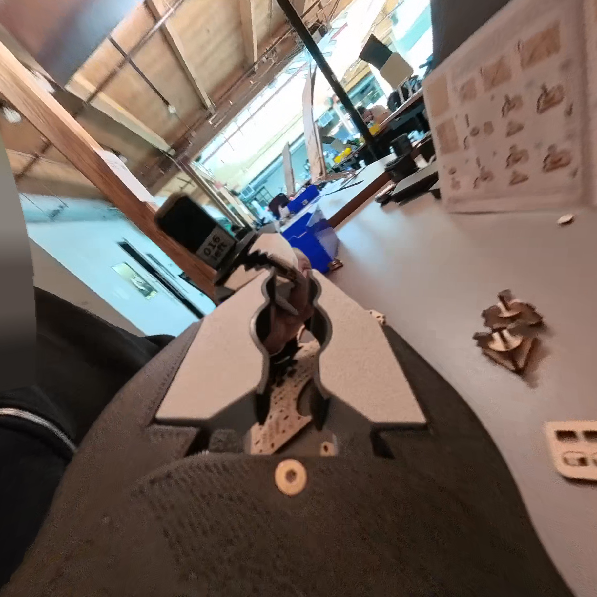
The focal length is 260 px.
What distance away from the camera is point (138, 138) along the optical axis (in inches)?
181.91

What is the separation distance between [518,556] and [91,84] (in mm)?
4825

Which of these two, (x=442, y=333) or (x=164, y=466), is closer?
(x=164, y=466)

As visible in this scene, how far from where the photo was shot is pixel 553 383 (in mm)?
147

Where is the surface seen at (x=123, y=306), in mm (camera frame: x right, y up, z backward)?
(-2551, -104, -3779)

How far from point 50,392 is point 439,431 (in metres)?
0.32

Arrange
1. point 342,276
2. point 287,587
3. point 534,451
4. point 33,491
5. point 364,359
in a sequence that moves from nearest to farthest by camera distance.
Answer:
point 287,587
point 364,359
point 534,451
point 33,491
point 342,276

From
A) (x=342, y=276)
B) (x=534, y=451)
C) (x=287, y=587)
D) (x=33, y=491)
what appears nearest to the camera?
(x=287, y=587)

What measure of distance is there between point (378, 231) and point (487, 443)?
501 mm

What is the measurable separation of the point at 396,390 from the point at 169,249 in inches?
82.73

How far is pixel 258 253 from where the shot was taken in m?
0.23

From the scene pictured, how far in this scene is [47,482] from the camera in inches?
7.60

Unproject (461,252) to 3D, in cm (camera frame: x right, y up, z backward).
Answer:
(17.6, 5.1, -29.1)

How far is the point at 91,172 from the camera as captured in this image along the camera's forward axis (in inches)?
66.62

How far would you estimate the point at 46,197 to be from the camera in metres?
3.67

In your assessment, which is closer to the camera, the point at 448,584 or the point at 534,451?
the point at 448,584

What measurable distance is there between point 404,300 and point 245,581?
0.942 ft

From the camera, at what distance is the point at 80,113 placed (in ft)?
10.75

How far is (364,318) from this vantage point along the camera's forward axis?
97mm

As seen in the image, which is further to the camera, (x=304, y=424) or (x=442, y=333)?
(x=304, y=424)

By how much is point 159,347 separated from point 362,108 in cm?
445.7

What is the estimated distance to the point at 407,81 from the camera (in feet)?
7.77

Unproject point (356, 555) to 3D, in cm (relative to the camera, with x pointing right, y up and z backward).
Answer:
(0.9, -4.0, -4.2)
